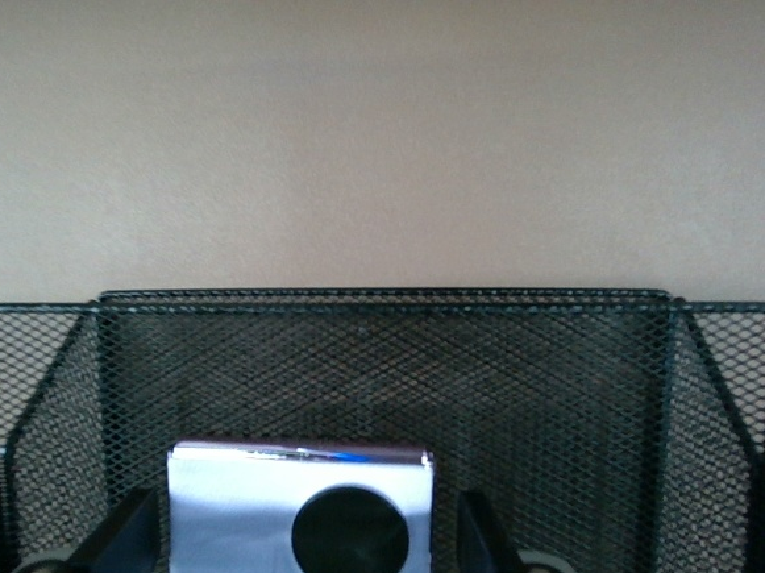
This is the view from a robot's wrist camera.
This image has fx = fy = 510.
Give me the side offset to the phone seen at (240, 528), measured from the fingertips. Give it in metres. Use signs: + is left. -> 0.019
